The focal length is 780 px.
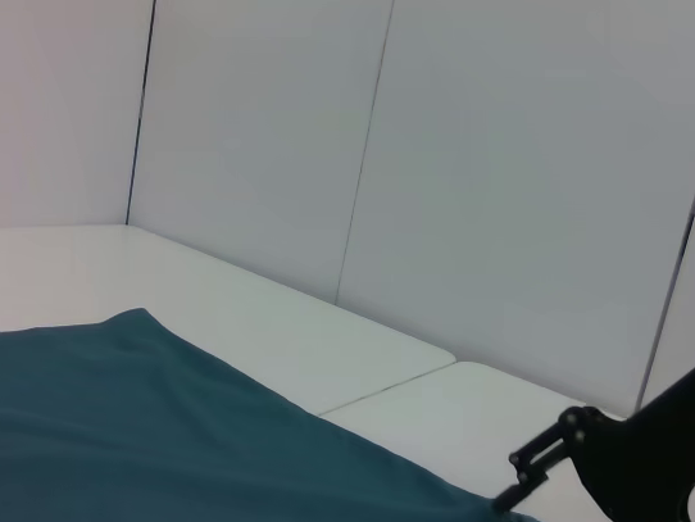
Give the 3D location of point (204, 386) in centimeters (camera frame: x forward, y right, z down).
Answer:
(65.5, -12.0, 10.6)

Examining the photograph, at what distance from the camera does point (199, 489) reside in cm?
50.2

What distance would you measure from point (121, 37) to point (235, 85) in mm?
183

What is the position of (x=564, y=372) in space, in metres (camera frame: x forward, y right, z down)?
(0.863, 0.237, 0.122)

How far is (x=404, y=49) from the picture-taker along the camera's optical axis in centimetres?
94.4

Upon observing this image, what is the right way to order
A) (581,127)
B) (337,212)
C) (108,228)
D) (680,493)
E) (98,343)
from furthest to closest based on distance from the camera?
(108,228), (337,212), (581,127), (98,343), (680,493)

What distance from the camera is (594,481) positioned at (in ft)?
1.50

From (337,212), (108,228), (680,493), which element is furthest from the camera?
(108,228)

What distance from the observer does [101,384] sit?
0.62 m

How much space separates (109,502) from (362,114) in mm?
630

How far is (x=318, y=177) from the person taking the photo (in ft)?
3.35

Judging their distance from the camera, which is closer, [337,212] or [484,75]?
[484,75]

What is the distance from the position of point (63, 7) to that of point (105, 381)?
611 millimetres

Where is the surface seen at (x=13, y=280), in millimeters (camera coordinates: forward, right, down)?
(845, -361, 21)

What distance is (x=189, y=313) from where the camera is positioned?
0.85 meters

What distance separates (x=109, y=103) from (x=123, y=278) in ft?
1.07

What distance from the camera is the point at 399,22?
3.103 feet

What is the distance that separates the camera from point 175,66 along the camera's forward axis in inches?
44.76

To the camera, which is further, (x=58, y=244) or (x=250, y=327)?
(x=58, y=244)

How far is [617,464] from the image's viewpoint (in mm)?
453

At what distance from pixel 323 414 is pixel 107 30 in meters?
0.70

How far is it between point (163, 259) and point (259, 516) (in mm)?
613
